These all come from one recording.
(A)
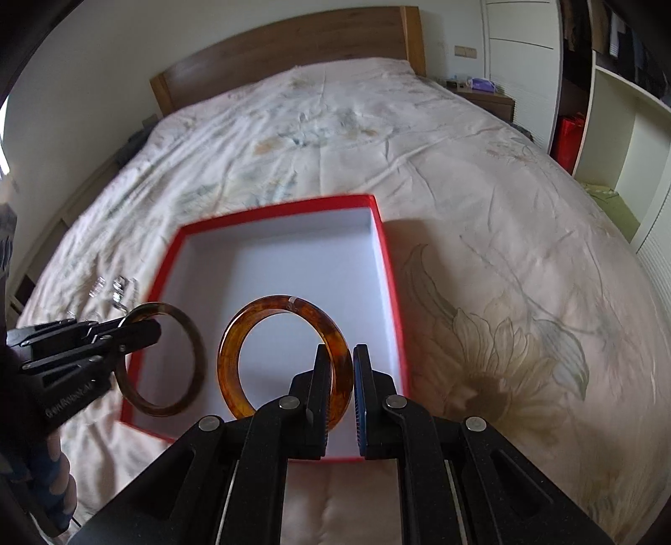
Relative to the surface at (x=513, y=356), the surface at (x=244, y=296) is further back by 0.070 m.
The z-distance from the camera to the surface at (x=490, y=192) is 0.237 m.
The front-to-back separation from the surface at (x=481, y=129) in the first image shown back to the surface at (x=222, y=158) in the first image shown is 0.096 m.
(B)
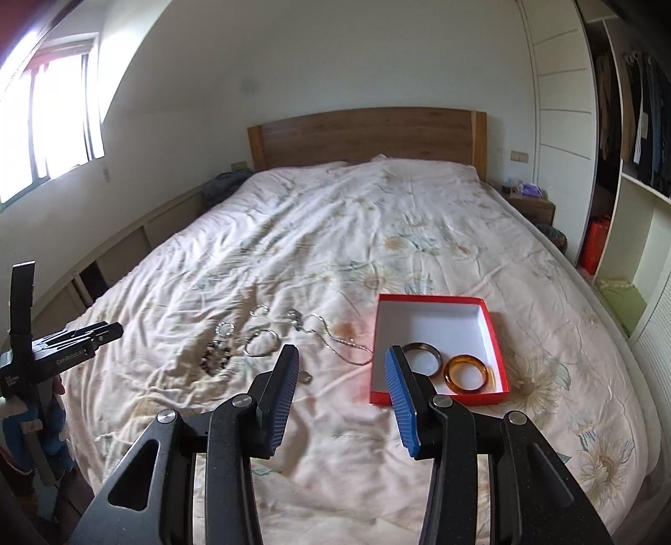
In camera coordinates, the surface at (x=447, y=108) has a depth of 1.439 m.
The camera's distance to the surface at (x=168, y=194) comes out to 1.539 m.
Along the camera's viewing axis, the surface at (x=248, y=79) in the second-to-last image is 1.197 m out.
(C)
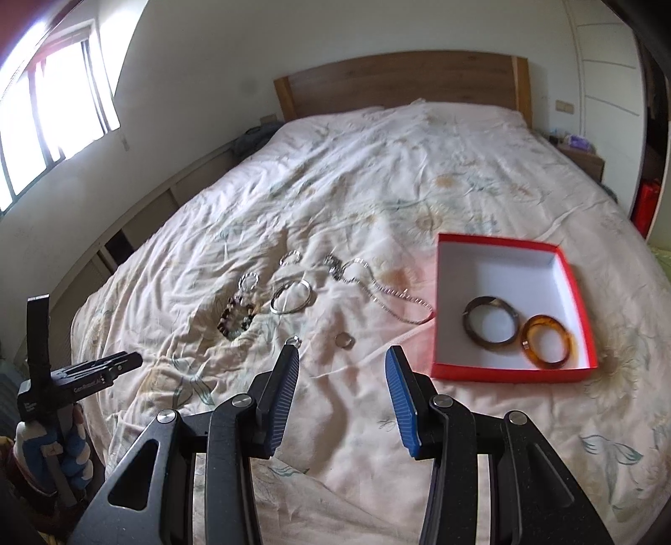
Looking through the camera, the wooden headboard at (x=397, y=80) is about 1.312 m away.
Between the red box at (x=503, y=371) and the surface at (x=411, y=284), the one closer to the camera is the red box at (x=503, y=371).
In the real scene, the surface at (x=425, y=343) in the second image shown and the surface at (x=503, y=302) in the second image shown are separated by 0.210 m, point to point.
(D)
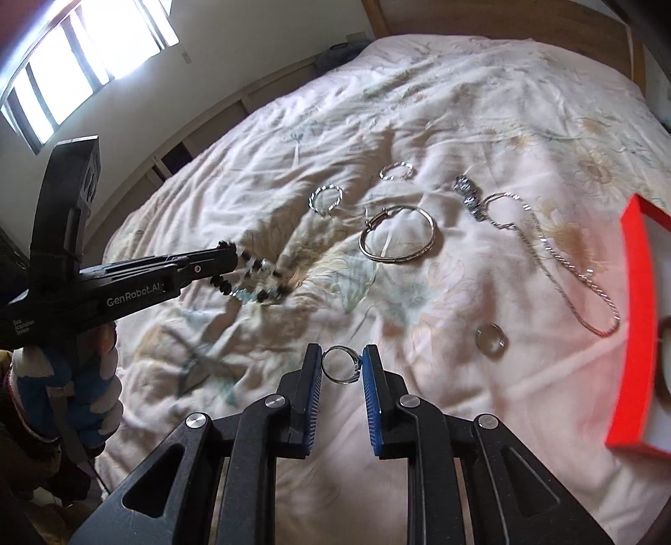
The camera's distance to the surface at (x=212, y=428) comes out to 0.061 m.
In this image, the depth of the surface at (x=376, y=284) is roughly 0.202 m.
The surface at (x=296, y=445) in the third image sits 0.226 m from the camera.
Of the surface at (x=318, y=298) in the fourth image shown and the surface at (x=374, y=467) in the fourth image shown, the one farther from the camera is the surface at (x=318, y=298) in the fourth image shown.
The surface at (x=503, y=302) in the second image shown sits 0.462 m from the camera.
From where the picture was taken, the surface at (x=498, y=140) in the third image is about 0.825 m away.
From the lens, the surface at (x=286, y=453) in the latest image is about 0.060 m away.
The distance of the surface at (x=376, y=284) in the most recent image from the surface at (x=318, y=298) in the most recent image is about 0.048 m.
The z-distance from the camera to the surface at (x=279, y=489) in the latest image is 0.125 m.
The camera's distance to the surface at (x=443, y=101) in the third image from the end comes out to 1.441 m.
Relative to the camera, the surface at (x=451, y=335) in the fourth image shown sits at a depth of 0.156 m.
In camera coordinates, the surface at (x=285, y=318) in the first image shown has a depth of 0.202 m.
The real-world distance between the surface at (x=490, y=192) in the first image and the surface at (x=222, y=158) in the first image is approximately 0.505 m.
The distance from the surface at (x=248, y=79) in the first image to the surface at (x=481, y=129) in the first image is 1.590 m.
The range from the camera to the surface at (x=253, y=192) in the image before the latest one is 0.800 m.
